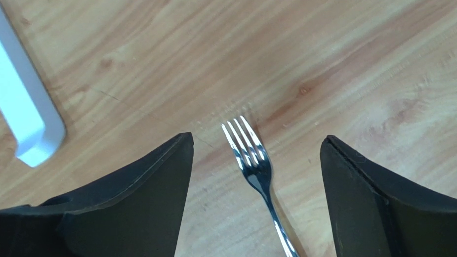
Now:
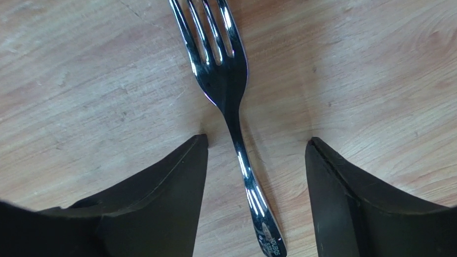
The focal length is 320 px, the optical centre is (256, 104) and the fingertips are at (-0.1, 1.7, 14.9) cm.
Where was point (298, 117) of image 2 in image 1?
[308, 192]
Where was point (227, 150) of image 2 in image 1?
[268, 222]
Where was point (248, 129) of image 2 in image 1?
[279, 205]
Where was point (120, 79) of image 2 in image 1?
[203, 183]
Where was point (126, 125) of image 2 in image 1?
[206, 212]
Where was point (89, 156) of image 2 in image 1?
[185, 238]
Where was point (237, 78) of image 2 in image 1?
[266, 172]
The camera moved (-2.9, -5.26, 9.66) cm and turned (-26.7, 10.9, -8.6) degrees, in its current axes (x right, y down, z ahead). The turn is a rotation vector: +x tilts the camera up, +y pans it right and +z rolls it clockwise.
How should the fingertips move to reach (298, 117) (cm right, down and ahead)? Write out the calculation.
Same point in image 1: (308, 192)
Lens distortion: small
Corrected for the turn = (308, 192) rotated by (26.7, -10.9, 8.6) degrees = (243, 42)
Disparity in y = 42 - 117 = -75 px
Pixels from centre = 42 - 104 = -62 px
Depth = (focal length * move down - pixels from centre * move ahead) / disparity = (320 * (-5.26) - (-62) * 9.66) / (-75) = (-1683.2 - (-598.92)) / (-75) = -1084.28 / (-75) = 14.5 cm
Right of the camera = (x - centre x) * depth / focal length = (298 - 256) * 14.5 / 320 = 1.9 cm
Down from the camera = (y - centre y) * depth / focal length = (117 - 104) * 14.5 / 320 = 0.6 cm
Offset = (right, down, depth) - fingertips = (1.9, 0.6, 14.5) - (-0.1, 1.7, 14.9) = (2.0, -1.1, -0.4) cm
Is that point where the fingertips would close? maybe
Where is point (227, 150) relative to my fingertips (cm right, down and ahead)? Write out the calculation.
Same point in image 1: (268, 222)
Lens distortion: small
Corrected for the turn = (268, 222) rotated by (26.7, -10.9, 8.6) degrees = (201, 64)
Disparity in y = 64 - 150 = -86 px
Pixels from centre = 64 - 104 = -40 px
Depth = (focal length * move down - pixels from centre * move ahead) / disparity = (320 * (-5.26) - (-40) * 9.66) / (-86) = (-1683.2 - (-386.4)) / (-86) = -1296.8 / (-86) = 15.1 cm
Right of the camera = (x - centre x) * depth / focal length = (227 - 256) * 15.1 / 320 = -1.4 cm
Down from the camera = (y - centre y) * depth / focal length = (150 - 104) * 15.1 / 320 = 2.2 cm
Offset = (right, down, depth) - fingertips = (-1.4, 2.2, 15.1) - (-0.1, 1.7, 14.9) = (-1.3, 0.5, 0.2) cm
Is that point where the fingertips would close? yes
